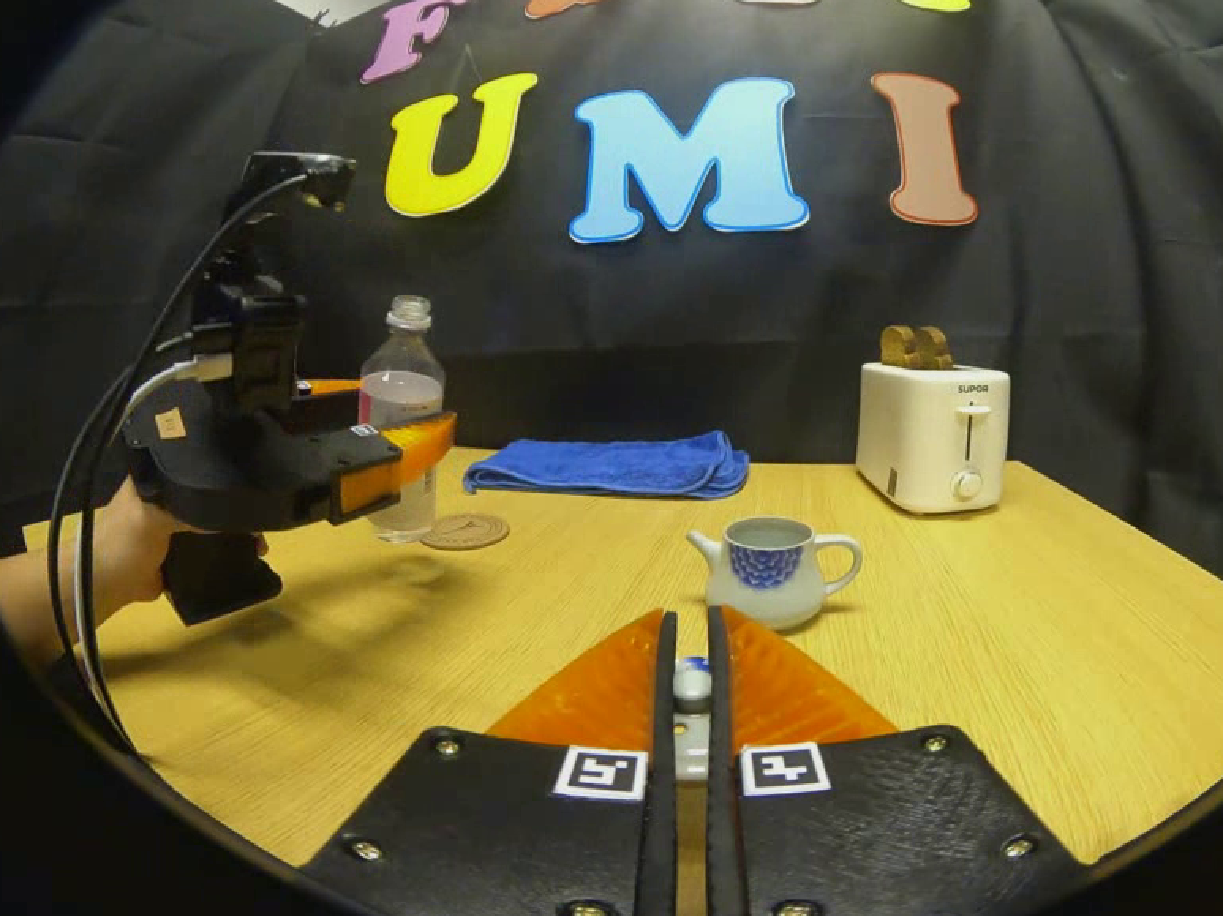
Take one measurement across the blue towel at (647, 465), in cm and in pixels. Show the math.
Physical size ≈ 35.2 cm
Edges: (473, 465), (748, 465)
Size in pixels = 748 - 473 = 275 px
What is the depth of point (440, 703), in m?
0.201
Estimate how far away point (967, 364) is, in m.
0.659
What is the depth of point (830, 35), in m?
0.620
